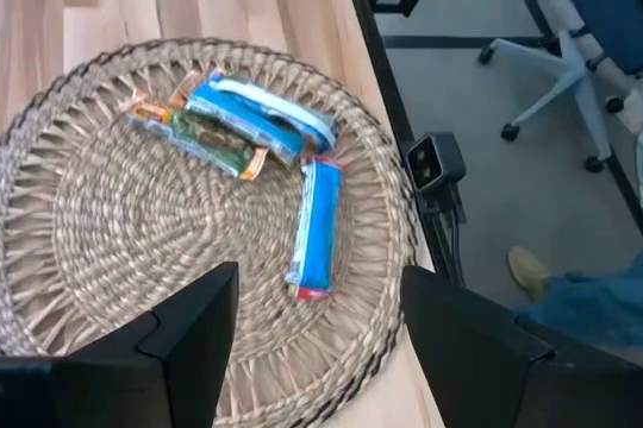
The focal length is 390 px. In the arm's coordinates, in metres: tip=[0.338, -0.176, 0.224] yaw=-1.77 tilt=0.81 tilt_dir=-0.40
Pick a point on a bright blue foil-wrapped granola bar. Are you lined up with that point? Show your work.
Bright blue foil-wrapped granola bar: at (310, 272)
Going straight down, the gripper lands at: (251, 357)
Error right in the picture ≈ 0.043 m
Error up in the picture ≈ 0.064 m
Picture right, in the arm's axes = (cos(yaw), sin(yaw)) = (cos(-1.77), sin(-1.77)) = (-0.198, -0.980)
Picture up, in the arm's axes = (-sin(yaw), cos(yaw)) = (0.980, -0.198)
Move = error right × picture right + error up × picture up = 0.043 × (-0.198, -0.980) + 0.064 × (0.980, -0.198) = (0.054, -0.055) m
Target = tip + move = (0.338, -0.176) + (0.054, -0.055) = (0.392, -0.231) m
Distance to move = √(0.054² + (-0.055)²) = 0.077 m
Lined up (within 0.02 m)? 0.077 ≥ 0.02, so no
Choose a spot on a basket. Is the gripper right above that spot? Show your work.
Basket: at (108, 218)
Going straight down, the gripper lands at: (251, 357)
Error right in the picture ≈ -0.122 m
Error up in the picture ≈ 0.105 m
Picture right, in the arm's axes = (cos(yaw), sin(yaw)) = (cos(-1.77), sin(-1.77)) = (-0.198, -0.980)
Picture up, in the arm's axes = (-sin(yaw), cos(yaw)) = (0.980, -0.198)
Move = error right × picture right + error up × picture up = -0.122 × (-0.198, -0.980) + 0.105 × (0.980, -0.198) = (0.127, 0.099) m
Target = tip + move = (0.338, -0.176) + (0.127, 0.099) = (0.465, -0.077) m
Distance to move = √(0.127² + 0.099²) = 0.161 m
Lined up (within 0.02 m)? 0.161 ≥ 0.02, so no
